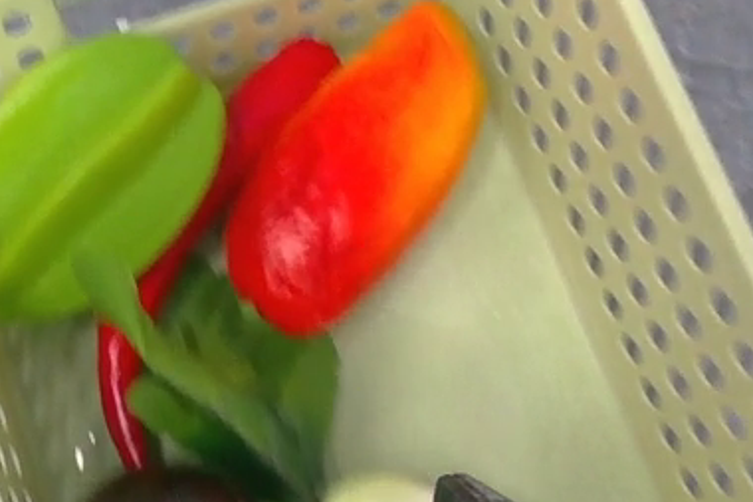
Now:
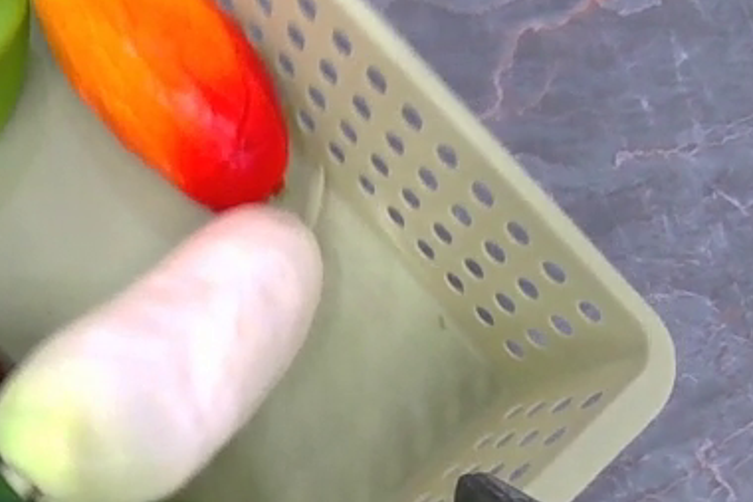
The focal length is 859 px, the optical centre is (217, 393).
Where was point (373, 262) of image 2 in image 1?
[651, 466]
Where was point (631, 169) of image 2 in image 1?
out of view
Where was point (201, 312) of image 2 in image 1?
out of view
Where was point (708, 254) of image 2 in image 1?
out of view
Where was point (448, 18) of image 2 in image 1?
out of view
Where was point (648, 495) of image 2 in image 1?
out of view
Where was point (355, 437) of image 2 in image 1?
out of view
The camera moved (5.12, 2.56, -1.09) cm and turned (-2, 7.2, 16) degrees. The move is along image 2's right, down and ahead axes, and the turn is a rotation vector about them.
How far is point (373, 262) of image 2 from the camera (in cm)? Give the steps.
In image 1: (651, 466)
Lens distortion: small
Corrected for the turn = (651, 466) rotated by (2, -7.2, -16) degrees = (523, 332)
Disparity in x = 523 - 373 = 150 px
Pixels from centre = 523 - 217 = 306 px
Depth = (focal length * move right - pixels from centre * move ahead) / disparity = (859 * 5.12 - 306 * (-1.09)) / 150 = (4398.08 - (-333.54)) / 150 = 4731.62 / 150 = 31.5 cm
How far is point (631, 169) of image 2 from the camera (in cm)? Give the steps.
In image 1: out of view, so can't triangulate
Estimated depth: about 32.5 cm
